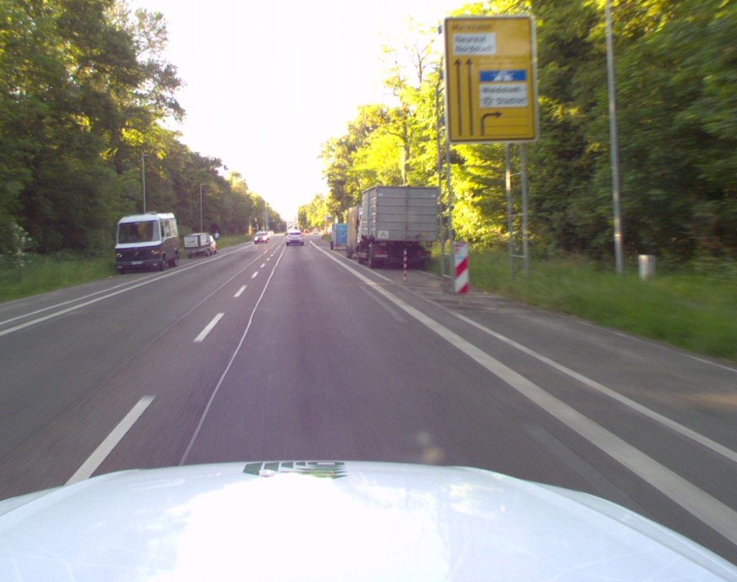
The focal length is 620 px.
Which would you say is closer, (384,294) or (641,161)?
(384,294)

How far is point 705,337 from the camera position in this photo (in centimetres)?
872

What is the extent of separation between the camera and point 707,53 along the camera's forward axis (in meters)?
12.2

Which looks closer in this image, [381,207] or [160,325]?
[160,325]

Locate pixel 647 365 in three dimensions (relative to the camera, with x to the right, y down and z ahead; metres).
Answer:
(3.02, 0.77, 7.52)

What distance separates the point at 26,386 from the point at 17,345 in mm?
3002

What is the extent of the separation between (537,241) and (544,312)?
62.0 feet

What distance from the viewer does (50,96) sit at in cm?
2750

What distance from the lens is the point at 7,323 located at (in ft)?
36.3

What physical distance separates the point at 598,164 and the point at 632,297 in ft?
33.7

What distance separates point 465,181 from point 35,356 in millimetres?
31427

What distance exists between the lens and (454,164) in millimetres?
34612

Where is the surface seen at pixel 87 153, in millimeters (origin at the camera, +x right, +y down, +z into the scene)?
(-14288, -6833, 29162)

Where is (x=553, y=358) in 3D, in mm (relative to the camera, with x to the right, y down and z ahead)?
(2079, 745, 7719)

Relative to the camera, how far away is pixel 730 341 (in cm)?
821

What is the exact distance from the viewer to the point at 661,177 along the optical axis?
20345 millimetres

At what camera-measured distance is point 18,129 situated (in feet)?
90.6

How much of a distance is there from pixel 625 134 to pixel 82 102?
24.1m

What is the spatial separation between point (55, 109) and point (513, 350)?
27295 millimetres

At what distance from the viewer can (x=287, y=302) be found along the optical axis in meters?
13.1

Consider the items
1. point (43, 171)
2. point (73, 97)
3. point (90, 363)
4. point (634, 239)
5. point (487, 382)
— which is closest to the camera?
point (487, 382)

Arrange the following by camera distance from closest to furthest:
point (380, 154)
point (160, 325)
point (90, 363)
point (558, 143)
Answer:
point (90, 363), point (160, 325), point (558, 143), point (380, 154)

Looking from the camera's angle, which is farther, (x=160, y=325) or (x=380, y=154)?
(x=380, y=154)
